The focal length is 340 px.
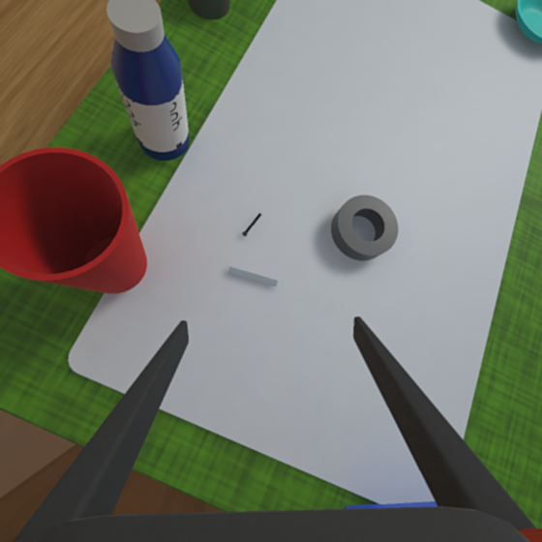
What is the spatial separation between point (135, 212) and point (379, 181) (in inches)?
9.35

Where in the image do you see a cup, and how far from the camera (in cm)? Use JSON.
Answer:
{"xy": [68, 222], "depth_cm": 23.4}

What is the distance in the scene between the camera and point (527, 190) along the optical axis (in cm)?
37.4

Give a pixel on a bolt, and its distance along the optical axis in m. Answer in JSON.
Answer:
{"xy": [251, 225], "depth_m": 0.304}

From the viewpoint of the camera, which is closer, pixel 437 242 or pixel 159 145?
pixel 159 145

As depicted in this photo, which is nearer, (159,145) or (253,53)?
(159,145)

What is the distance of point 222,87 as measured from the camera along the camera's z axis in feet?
1.106

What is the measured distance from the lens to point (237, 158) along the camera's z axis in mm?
320

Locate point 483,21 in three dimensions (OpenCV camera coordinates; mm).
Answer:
(265, -310, 418)

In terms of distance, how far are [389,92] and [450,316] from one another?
24.8cm

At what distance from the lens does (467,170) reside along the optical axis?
1.191 feet

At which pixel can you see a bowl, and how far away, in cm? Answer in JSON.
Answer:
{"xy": [531, 17], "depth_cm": 42.8}

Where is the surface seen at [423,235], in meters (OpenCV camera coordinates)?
(0.153, -0.035, 0.336)

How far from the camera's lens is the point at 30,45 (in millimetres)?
595

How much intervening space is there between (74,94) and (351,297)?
79.4cm

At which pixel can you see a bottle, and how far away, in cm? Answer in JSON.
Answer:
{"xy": [149, 77], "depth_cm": 22.0}

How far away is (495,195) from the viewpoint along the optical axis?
0.362 metres

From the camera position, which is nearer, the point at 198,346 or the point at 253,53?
the point at 198,346

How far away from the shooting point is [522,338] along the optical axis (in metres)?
0.332

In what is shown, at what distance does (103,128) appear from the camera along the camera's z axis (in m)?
0.307

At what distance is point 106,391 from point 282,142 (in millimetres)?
270
